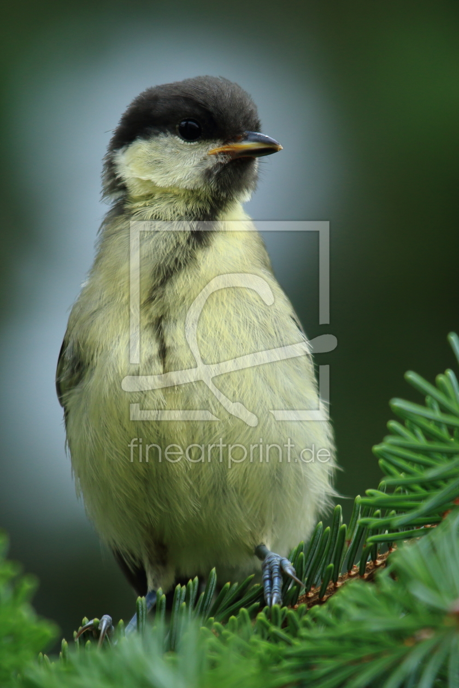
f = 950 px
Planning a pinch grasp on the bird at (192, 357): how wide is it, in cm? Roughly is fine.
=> It's about 5 centimetres across.
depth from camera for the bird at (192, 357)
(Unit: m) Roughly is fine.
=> I'd estimate 0.18 metres.
